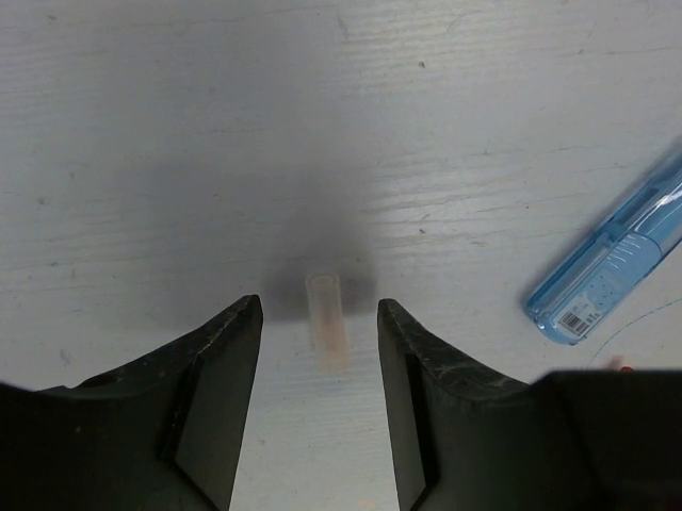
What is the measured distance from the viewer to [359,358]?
174 millimetres

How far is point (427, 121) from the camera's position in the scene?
0.135m

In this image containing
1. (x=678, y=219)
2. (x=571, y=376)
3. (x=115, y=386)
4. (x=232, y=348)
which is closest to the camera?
(x=571, y=376)

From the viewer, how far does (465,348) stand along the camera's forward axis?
175mm

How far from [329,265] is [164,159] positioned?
0.219ft

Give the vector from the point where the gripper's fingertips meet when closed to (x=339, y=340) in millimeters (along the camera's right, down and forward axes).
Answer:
(8, 16, 20)

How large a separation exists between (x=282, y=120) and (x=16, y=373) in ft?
0.480

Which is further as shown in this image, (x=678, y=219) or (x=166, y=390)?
(x=678, y=219)

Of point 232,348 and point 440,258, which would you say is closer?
point 232,348

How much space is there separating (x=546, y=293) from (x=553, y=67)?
0.261ft

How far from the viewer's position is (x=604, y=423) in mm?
32

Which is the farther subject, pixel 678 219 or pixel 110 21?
pixel 678 219

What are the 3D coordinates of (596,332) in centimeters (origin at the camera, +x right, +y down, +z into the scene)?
(11.2, 3.1, 17.7)

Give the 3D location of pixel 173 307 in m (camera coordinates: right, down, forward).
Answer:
(-0.060, 0.018, 0.158)

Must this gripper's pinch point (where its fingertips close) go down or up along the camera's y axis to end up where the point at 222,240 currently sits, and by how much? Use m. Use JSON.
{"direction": "up", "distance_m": 0.024}

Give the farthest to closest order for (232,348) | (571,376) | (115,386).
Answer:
1. (232,348)
2. (115,386)
3. (571,376)

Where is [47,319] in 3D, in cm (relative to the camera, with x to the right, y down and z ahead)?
(-10.8, 2.3, 15.6)

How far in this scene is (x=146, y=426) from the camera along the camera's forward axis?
0.201ft

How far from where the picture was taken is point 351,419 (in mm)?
188

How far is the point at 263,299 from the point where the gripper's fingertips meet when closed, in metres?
0.023

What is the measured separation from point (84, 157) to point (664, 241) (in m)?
0.198

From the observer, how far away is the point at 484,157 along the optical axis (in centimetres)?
14.1

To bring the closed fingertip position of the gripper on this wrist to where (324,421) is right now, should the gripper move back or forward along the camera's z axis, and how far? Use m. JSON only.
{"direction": "forward", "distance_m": 0.038}

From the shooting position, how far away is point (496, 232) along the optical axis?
154 mm

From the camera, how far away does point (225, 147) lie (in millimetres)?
134

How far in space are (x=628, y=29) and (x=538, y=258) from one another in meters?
0.078

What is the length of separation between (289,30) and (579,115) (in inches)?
3.85
